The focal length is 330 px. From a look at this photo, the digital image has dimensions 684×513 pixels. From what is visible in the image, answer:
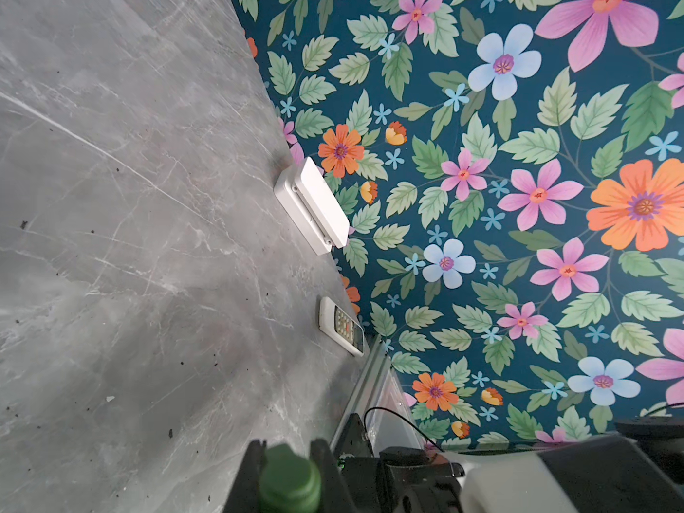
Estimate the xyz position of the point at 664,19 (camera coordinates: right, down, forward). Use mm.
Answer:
(380, -263, 475)

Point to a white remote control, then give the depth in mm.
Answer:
(340, 326), 540 mm

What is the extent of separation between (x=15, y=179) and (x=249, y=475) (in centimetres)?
26.9

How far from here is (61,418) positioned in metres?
0.187

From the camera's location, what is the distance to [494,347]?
2.146 ft

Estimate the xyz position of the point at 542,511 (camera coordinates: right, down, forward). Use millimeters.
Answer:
(51, 62, 90)

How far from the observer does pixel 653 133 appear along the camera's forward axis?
506mm

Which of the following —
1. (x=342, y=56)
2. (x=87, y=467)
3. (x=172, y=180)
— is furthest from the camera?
(x=342, y=56)

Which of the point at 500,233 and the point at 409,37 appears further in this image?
the point at 500,233

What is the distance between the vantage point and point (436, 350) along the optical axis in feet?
2.279

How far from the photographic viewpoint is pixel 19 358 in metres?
0.176

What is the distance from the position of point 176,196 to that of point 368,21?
43.7 centimetres

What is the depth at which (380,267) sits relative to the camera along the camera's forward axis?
0.684 metres

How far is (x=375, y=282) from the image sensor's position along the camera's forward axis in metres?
0.695

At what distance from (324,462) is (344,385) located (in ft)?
1.566

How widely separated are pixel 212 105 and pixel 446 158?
38.4cm

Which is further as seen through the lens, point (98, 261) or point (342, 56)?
point (342, 56)

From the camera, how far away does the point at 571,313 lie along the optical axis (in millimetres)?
598
